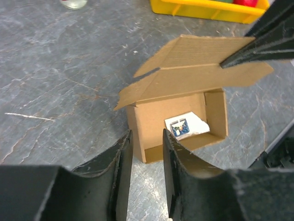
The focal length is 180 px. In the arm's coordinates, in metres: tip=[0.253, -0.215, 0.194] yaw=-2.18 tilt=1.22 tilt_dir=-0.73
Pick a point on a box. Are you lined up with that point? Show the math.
Box: at (183, 111)
Spot straight below the gripper: (113, 155)
Offset right in the picture ≈ 0.135 m
Offset up in the picture ≈ 0.089 m
Picture right, in the arm's axes = (cos(yaw), sin(yaw)) = (cos(-2.18), sin(-2.18)) = (-0.572, -0.820)
Picture up, in the arm's axes = (-sin(yaw), cos(yaw)) = (0.820, -0.572)
Move = offset right · picture right + offset up · picture up = 0.135 · (-0.572, -0.820) + 0.089 · (0.820, -0.572) = (-0.004, -0.162) m
New position = tip + move = (0.253, -0.215) + (-0.004, -0.162) = (0.249, -0.377) m
Length of the move = √((-0.004)² + (-0.162)²) = 0.162 m
Lined up (within 0.02 m)? 0.162 ≥ 0.02, so no
